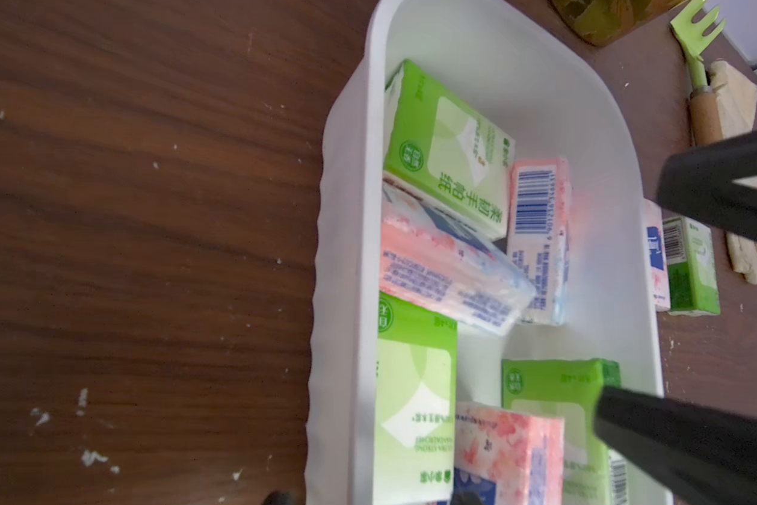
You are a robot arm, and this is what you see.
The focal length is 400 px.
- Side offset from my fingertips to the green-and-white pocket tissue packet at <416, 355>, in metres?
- Right: 0.013 metres
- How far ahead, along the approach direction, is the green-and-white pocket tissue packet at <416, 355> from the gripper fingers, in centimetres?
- Approx. 6.6 centimetres
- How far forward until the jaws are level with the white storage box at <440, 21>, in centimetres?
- Approx. 13.2 centimetres
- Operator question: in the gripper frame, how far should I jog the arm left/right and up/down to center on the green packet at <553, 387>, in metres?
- Right: 0.083 metres; down: 0.050 metres
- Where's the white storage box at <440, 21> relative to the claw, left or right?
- Right
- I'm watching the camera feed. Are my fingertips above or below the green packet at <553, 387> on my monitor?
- Below
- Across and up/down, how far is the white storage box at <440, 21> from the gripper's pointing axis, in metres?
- Right: 0.024 metres; up: 0.098 metres
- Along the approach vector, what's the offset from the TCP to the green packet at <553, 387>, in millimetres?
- Approx. 90 millimetres
